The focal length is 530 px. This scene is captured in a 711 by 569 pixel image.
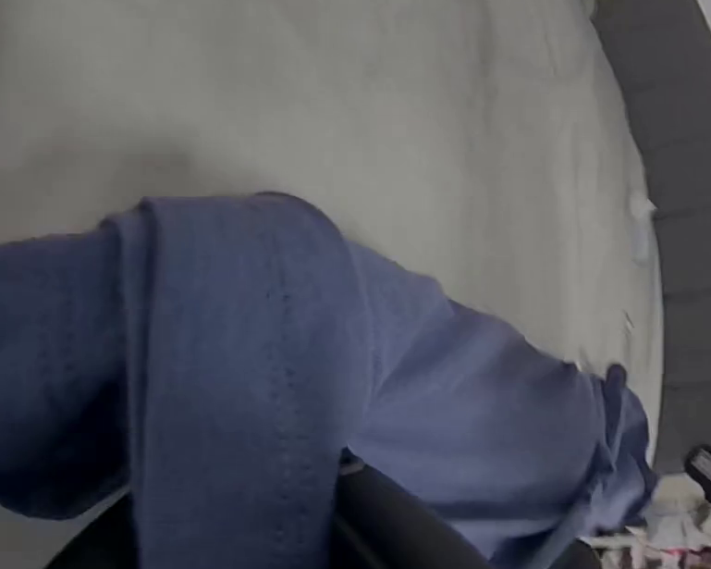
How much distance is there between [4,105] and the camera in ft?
0.27

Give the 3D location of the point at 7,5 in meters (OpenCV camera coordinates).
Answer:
(-0.070, -0.056, 0.080)

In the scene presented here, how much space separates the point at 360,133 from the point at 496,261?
0.449 feet

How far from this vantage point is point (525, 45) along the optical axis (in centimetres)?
42.5

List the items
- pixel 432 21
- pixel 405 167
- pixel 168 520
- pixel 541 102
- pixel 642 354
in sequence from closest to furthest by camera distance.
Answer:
pixel 168 520
pixel 405 167
pixel 432 21
pixel 541 102
pixel 642 354

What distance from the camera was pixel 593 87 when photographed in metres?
0.75

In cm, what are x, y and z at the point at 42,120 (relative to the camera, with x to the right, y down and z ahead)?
(-6.3, -3.2, 9.0)

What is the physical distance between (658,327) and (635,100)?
1.634ft

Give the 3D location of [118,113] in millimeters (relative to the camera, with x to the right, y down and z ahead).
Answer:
(-53, -38, 105)

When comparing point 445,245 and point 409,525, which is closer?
point 409,525

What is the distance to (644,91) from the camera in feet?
3.35

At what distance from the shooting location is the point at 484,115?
0.30 metres

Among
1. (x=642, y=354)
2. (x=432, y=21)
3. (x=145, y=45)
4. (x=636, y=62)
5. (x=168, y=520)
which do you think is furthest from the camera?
(x=636, y=62)

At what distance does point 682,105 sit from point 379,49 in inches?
42.34

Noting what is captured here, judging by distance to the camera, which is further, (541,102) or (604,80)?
(604,80)

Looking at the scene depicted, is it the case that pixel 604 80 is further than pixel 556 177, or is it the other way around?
pixel 604 80

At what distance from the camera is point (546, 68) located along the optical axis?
48.7 centimetres

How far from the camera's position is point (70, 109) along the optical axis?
9.5 cm

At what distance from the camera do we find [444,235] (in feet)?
0.78

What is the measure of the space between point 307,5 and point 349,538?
16.2cm

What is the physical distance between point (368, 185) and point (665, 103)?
1106mm

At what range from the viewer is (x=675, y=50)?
100.0cm

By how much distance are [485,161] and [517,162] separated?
6.8 cm
